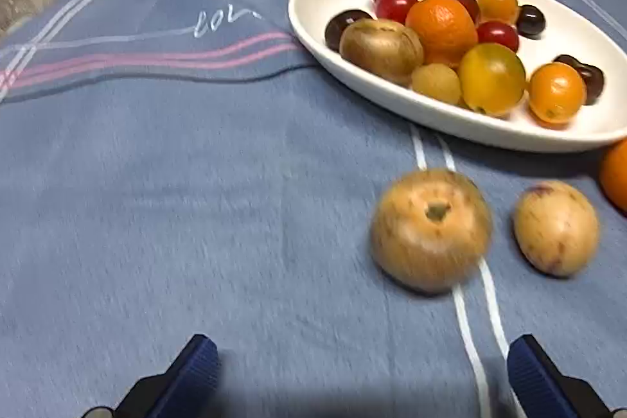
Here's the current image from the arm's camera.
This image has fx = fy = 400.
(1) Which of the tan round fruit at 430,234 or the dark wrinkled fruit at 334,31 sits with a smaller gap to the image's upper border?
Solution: the dark wrinkled fruit
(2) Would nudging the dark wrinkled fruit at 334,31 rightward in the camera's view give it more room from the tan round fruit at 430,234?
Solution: no
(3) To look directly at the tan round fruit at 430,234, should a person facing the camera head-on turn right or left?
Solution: left
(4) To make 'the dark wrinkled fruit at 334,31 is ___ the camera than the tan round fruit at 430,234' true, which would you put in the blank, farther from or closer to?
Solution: farther from
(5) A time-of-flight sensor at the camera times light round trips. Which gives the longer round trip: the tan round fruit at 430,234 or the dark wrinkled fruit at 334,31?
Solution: the dark wrinkled fruit
